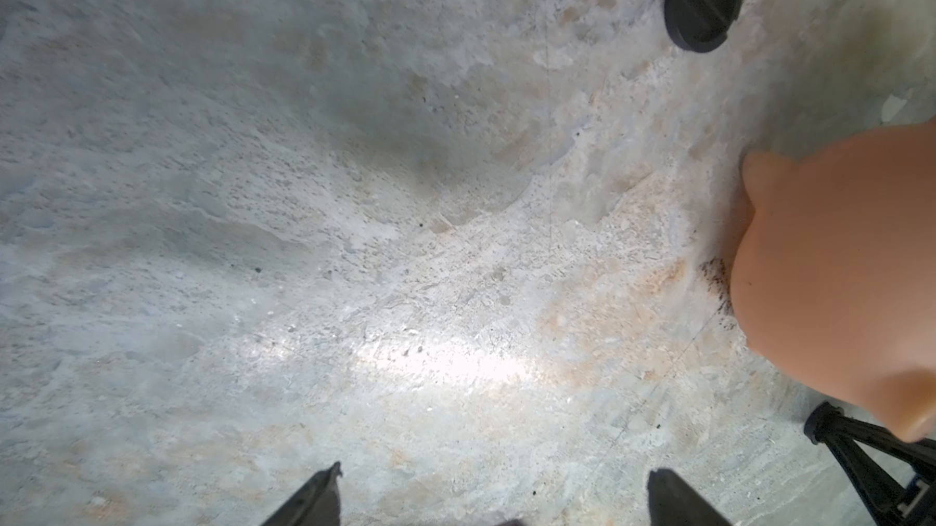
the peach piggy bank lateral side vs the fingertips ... right
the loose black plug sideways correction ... 3 inches to the right
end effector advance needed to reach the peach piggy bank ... 2 inches
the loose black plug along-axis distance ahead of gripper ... 5 inches
